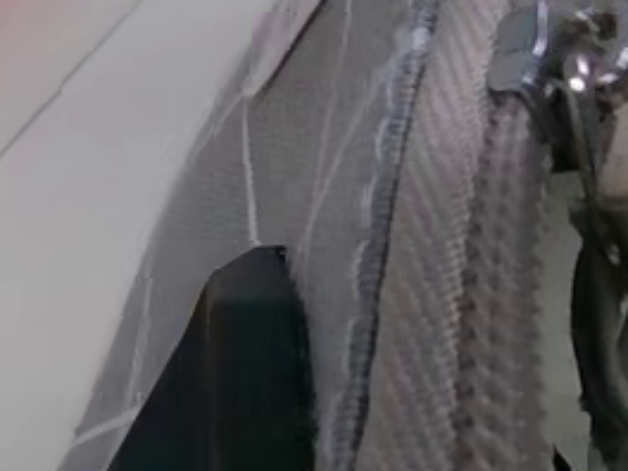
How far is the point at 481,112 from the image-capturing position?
0.069m

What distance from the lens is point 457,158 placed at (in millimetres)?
68

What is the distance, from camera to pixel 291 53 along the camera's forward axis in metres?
0.126

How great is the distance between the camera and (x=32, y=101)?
305mm

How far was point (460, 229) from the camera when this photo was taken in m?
0.065

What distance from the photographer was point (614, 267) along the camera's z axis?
7.8cm

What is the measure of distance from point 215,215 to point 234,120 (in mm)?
17

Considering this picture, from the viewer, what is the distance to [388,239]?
68 millimetres

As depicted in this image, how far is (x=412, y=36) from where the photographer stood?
0.252 ft

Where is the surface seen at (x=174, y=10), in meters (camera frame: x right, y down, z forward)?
(-0.045, -0.072, 0.297)

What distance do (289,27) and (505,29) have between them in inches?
2.47

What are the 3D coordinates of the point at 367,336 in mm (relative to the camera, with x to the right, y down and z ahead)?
(3, 7, 65)

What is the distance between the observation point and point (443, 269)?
0.211 ft

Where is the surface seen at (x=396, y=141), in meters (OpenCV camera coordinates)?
(0.006, -0.007, 0.071)
